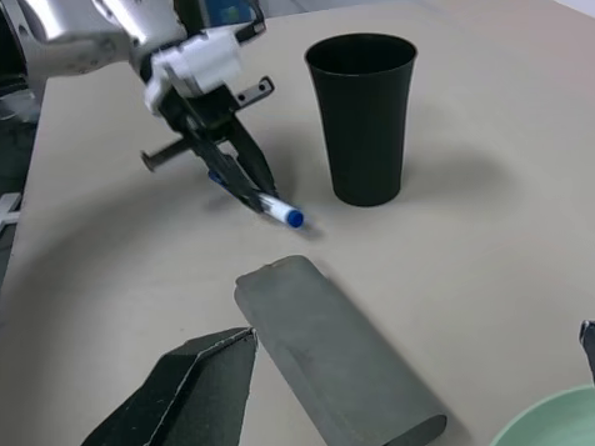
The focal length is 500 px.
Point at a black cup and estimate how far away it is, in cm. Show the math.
Position in the image: (359, 151)
Edges: (360, 34), (360, 205)
Span in the image = 205 - 34 = 171 px
True span ~ 12.9 cm
Depth = focal length * true span / span in the image = 500 * 12.9 / 171 = 37.7 cm
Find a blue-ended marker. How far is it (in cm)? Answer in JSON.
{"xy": [278, 209], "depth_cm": 37.5}
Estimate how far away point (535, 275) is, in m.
0.336
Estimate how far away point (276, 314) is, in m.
0.296
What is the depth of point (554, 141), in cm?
45.7
